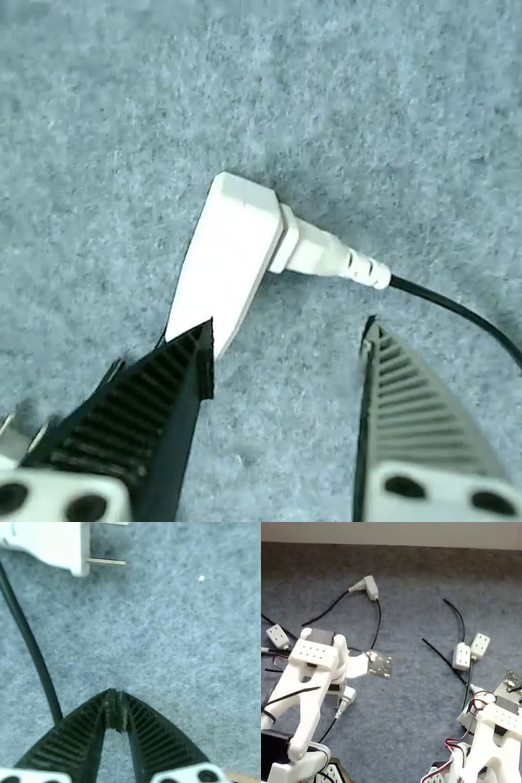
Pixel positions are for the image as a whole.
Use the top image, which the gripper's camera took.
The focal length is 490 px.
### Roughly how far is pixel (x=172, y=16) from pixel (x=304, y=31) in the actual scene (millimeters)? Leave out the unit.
38

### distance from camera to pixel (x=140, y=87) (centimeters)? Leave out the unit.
14.3

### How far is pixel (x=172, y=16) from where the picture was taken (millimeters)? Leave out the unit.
136

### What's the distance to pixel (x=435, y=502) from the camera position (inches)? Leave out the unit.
2.9

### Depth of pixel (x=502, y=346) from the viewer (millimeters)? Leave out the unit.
191

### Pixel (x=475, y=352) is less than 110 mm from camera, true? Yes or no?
No

